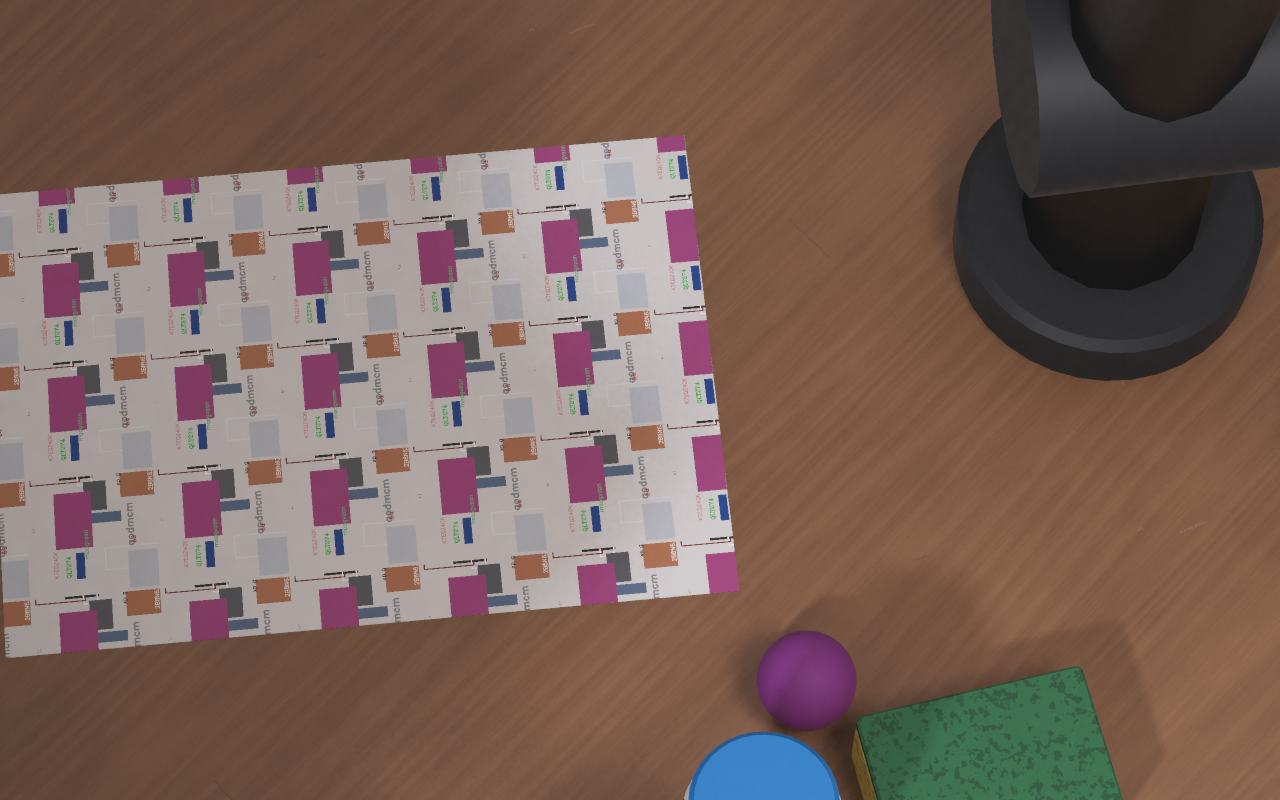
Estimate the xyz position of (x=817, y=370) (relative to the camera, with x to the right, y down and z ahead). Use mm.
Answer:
(74, -12, 1775)

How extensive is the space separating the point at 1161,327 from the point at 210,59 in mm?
423

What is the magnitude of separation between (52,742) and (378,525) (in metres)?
0.159

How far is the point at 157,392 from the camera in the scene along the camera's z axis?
1767 mm

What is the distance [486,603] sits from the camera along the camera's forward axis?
173.0cm

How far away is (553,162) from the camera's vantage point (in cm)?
181.4

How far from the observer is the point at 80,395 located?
5.796ft

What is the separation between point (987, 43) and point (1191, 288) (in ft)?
0.519

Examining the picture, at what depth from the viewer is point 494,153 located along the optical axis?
1815 mm

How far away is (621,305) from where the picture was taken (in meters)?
1.786

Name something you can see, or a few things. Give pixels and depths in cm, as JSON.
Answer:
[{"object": "ball", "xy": [806, 680], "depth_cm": 167.6}]

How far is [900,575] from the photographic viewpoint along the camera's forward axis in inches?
68.38

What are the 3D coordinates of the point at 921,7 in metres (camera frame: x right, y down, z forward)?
(0.122, -0.170, 1.847)

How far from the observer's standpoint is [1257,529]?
174.7 centimetres

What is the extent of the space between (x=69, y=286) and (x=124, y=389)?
2.11 inches

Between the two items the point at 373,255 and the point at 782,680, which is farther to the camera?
the point at 373,255
